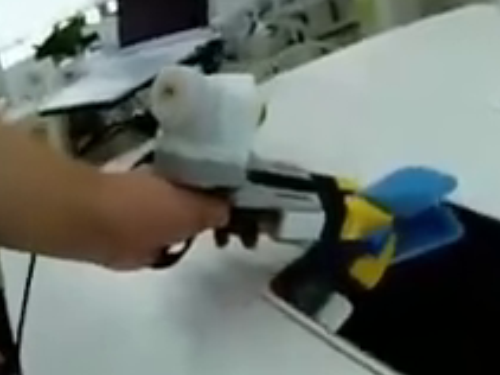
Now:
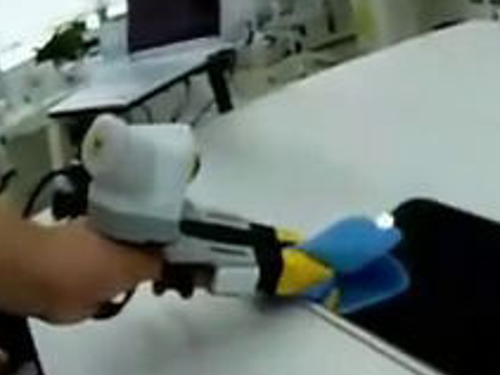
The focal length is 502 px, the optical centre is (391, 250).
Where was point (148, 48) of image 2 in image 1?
[139, 42]
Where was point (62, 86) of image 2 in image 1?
[61, 82]
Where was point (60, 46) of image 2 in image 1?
[60, 42]
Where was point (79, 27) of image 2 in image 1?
[78, 22]
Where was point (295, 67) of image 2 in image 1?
[298, 56]
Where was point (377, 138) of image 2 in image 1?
[371, 128]
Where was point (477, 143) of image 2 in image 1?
[474, 131]
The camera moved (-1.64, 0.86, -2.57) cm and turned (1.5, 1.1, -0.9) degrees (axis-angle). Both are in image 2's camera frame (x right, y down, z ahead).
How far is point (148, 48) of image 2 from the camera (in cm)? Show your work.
Same point in image 1: (139, 42)
Lens distortion: too large to triangulate
Estimated depth ≈ 91.6 cm
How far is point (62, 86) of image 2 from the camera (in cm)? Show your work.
Same point in image 1: (61, 82)
Lens distortion: too large to triangulate
Estimated depth ≈ 173.5 cm
